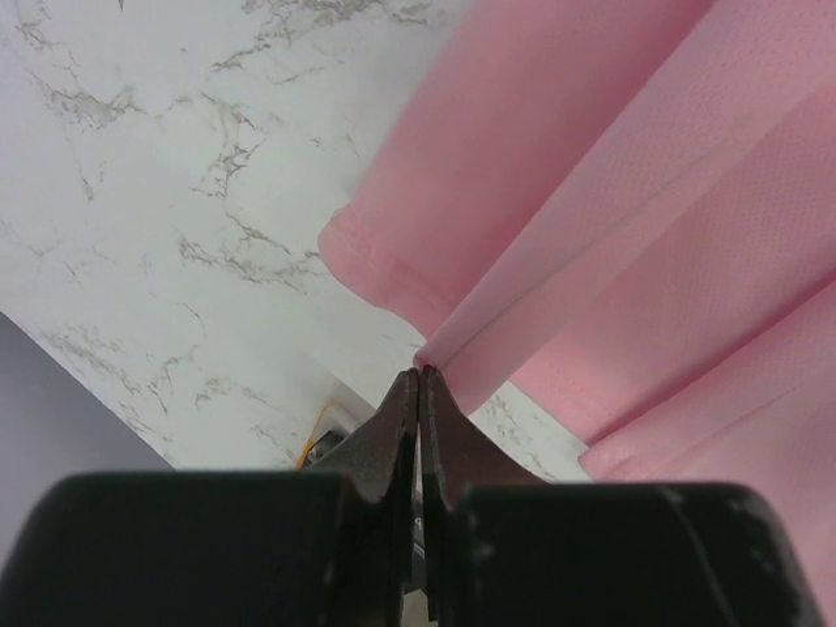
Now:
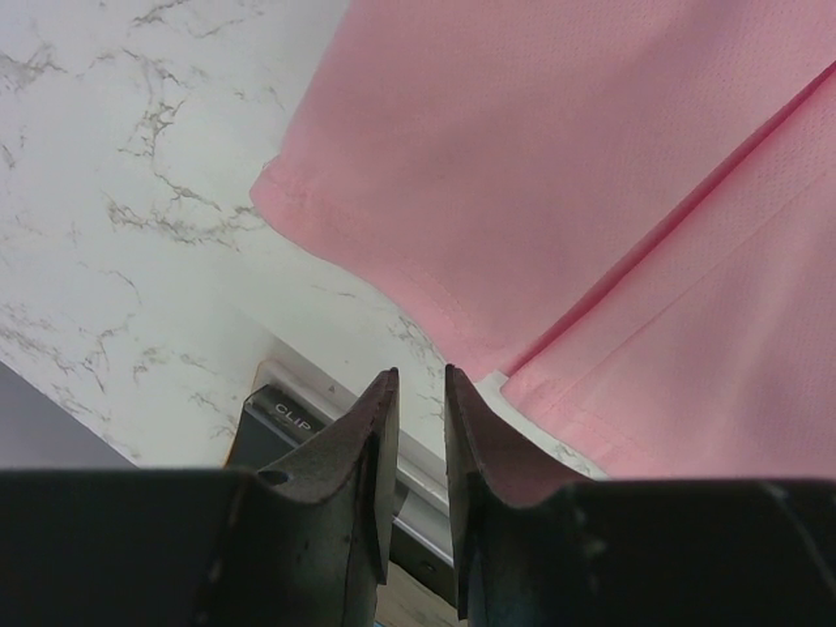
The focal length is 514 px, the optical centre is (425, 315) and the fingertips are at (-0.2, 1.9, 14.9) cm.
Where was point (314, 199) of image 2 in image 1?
[379, 251]
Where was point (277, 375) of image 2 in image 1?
[341, 423]
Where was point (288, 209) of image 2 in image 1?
[352, 260]
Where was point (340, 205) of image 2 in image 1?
[405, 259]
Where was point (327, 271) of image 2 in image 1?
[396, 321]
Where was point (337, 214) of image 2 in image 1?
[401, 268]
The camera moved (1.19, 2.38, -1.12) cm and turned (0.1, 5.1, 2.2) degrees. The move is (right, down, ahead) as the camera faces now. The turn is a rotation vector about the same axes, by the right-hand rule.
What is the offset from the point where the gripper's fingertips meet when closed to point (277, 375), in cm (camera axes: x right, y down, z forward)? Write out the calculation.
In image 1: (341, 423)
Lens distortion: small
With the camera's turn undone = (341, 423) rotated by (-0.1, -5.1, -2.2) degrees = (298, 430)
Parallax in y = 430 - 375 = 55 px
Pixels from centre = 430 - 315 = 115 px
Depth = (focal length * move down - pixels from centre * move ahead) / parallax = (514 * 2.38 - 115 * (-1.12)) / 55 = (1223.32 - (-128.8)) / 55 = 1352.12 / 55 = 24.6 cm
Right of the camera = (x - centre x) * depth / focal length = (277 - 425) * 24.6 / 514 = -7.1 cm
Down from the camera = (y - centre y) * depth / focal length = (375 - 315) * 24.6 / 514 = 2.9 cm
From the fingertips = (right, down, depth) - fingertips = (-7.1, 2.9, 24.6) - (-0.2, 1.9, 14.9) = (-6.9, 1.0, 9.7) cm
Is that point where the fingertips would close? no
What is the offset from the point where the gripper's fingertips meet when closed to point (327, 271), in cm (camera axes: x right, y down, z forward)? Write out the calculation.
In image 1: (396, 321)
Lens distortion: small
With the camera's turn undone = (396, 321) rotated by (-0.1, -5.1, -2.2) degrees = (350, 324)
Parallax in y = 324 - 271 = 53 px
Pixels from centre = 324 - 315 = 9 px
Depth = (focal length * move down - pixels from centre * move ahead) / parallax = (514 * 2.38 - 9 * (-1.12)) / 53 = (1223.32 - (-10.08)) / 53 = 1233.4 / 53 = 23.3 cm
Right of the camera = (x - centre x) * depth / focal length = (327 - 425) * 23.3 / 514 = -4.4 cm
Down from the camera = (y - centre y) * depth / focal length = (271 - 315) * 23.3 / 514 = -2.0 cm
From the fingertips = (right, down, depth) - fingertips = (-4.4, -2.0, 23.3) - (-0.2, 1.9, 14.9) = (-4.2, -3.9, 8.4) cm
Is that point where the fingertips would close? no
